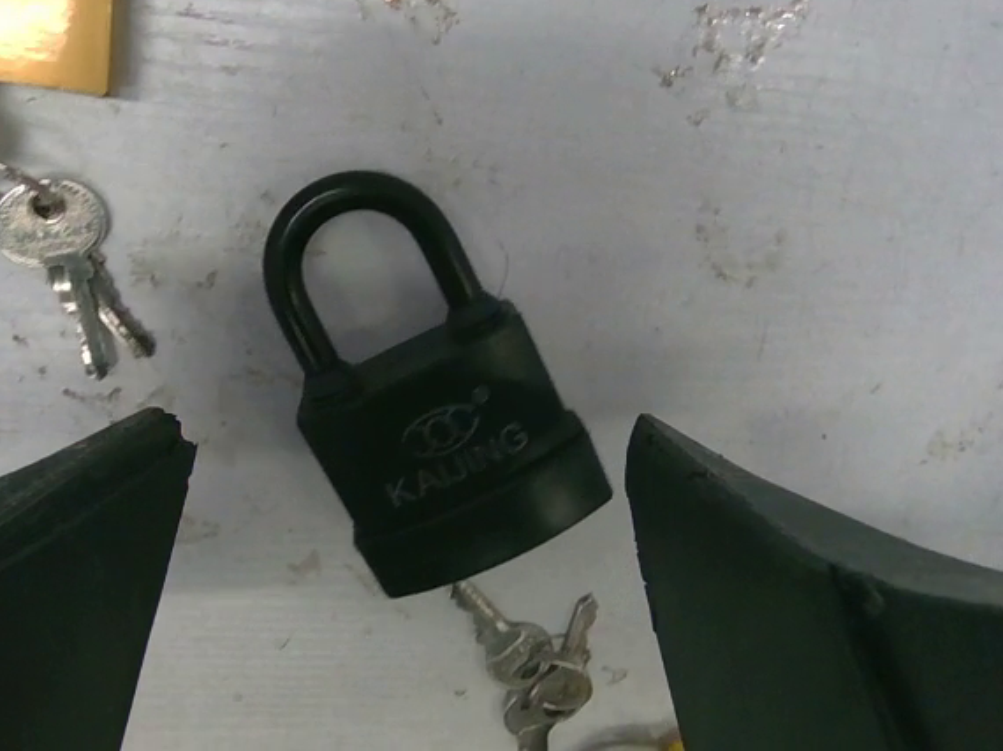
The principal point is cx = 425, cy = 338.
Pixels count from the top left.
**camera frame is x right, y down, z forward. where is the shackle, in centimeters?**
-1.4, -3.1, 15.9

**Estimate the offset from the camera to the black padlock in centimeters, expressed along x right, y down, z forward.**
0.5, 2.1, 15.7

